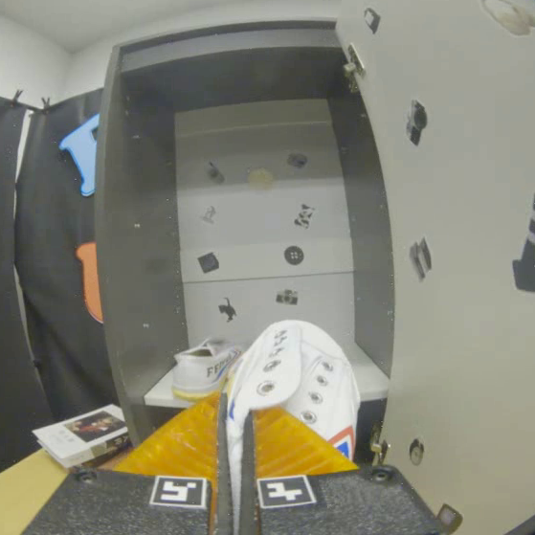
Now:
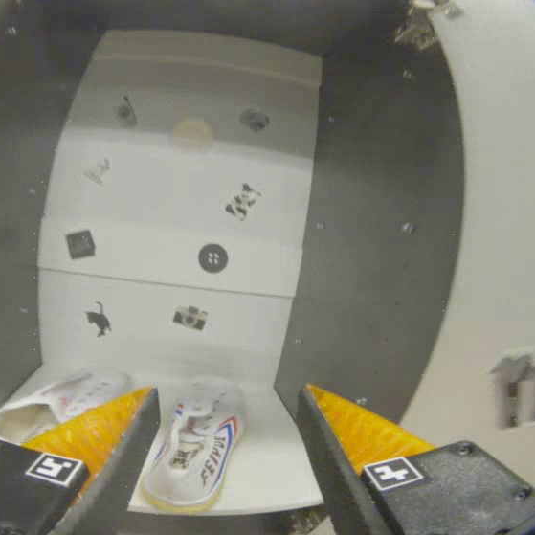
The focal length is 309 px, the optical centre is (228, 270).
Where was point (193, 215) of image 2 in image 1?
[275, 231]
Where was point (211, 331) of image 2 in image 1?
[302, 303]
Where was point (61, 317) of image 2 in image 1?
[202, 312]
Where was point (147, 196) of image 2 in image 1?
[244, 225]
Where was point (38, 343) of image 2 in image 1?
[186, 333]
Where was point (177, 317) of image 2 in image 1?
[278, 298]
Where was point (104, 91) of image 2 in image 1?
[194, 160]
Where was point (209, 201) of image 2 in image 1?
[282, 220]
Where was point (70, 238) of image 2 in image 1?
[201, 260]
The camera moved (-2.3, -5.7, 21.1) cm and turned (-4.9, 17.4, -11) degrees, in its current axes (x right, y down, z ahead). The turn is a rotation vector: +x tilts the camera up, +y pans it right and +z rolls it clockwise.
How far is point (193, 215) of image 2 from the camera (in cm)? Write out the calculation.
In image 1: (275, 231)
Lens distortion: too large to triangulate
Estimated depth ≈ 37.3 cm
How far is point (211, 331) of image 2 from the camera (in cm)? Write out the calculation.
In image 1: (302, 303)
Lens distortion: too large to triangulate
Estimated depth ≈ 39.1 cm
